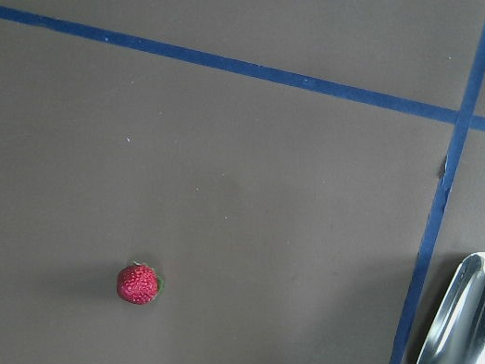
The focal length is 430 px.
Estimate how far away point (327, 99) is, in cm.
32.9
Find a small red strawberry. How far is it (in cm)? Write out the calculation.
Position in the image: (138, 283)
Edges: (118, 274), (157, 293)
Apparent span = √((157 - 118)² + (293 - 274)²) = 43 px
True span ≈ 3.4 cm
Depth = focal length · true span / apparent span = 430 · 3.4 / 43 = 34.0 cm
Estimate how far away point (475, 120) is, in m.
0.319
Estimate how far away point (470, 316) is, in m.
0.312
